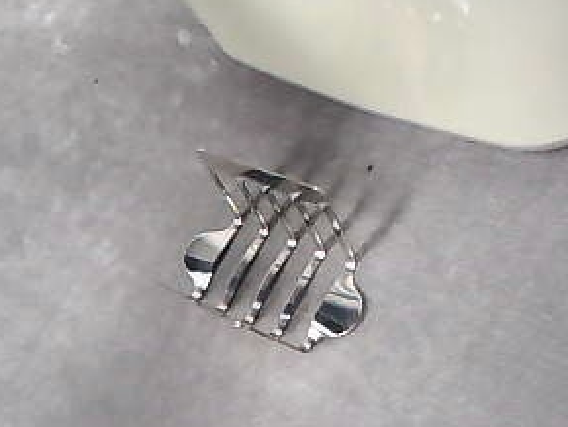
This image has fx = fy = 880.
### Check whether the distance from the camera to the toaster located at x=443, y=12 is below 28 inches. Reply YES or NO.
YES.

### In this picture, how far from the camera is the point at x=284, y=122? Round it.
20 inches.

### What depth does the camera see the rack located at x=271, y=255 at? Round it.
19 inches.

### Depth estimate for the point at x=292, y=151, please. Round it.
20 inches.

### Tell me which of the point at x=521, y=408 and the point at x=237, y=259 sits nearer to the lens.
The point at x=521, y=408.

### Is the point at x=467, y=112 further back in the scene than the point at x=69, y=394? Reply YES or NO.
NO.

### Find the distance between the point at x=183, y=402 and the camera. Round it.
18 inches.

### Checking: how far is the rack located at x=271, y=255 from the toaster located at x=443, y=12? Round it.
7 inches.

